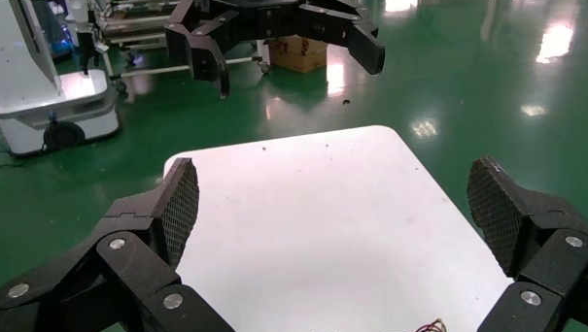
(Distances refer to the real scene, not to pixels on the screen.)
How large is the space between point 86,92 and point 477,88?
1.964m

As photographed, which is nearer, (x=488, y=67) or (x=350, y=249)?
(x=350, y=249)

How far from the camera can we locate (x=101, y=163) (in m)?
1.962

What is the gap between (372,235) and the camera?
728mm

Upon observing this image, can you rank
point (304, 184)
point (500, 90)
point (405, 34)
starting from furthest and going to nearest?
point (405, 34), point (500, 90), point (304, 184)

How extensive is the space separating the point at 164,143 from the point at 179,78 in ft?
2.368

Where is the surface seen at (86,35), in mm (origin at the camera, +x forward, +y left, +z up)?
(2152, 1062, 669)

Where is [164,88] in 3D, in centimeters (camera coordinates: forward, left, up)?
(252.9, 77.0, 46.3)

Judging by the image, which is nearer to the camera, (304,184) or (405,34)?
(304,184)

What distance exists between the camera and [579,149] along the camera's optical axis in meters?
1.786

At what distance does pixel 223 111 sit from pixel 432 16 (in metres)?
1.996

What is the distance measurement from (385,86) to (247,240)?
177.1 centimetres

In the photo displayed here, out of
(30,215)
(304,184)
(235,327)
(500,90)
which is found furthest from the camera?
(500,90)

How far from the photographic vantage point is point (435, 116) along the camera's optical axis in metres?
2.025

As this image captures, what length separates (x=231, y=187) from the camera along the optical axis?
83.9 cm

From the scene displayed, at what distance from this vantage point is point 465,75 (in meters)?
2.386

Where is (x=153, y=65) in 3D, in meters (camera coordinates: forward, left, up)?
(2.808, 0.936, 0.671)

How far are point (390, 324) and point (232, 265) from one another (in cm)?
25.4

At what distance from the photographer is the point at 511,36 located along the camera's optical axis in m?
2.867

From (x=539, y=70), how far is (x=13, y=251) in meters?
2.742

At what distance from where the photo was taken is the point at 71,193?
1.803 meters

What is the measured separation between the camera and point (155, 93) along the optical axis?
2487 mm
